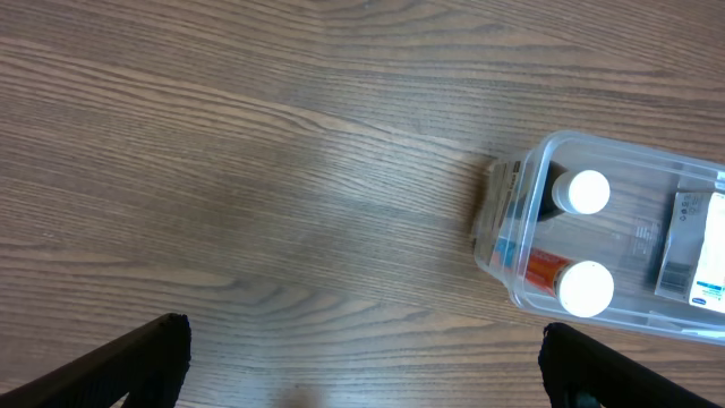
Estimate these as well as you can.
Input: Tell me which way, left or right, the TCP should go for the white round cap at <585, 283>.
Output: right
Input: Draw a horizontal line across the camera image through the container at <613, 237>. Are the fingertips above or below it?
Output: below
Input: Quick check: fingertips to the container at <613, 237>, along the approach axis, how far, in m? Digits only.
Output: 0.250
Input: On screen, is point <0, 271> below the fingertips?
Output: no
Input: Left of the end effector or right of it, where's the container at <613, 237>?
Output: right
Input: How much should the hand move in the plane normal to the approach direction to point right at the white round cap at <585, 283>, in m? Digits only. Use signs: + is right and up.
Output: [0.133, -0.066]
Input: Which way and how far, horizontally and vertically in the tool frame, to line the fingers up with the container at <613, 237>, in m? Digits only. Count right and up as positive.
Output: [0.255, -0.122]
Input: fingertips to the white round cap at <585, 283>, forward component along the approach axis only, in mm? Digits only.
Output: 105
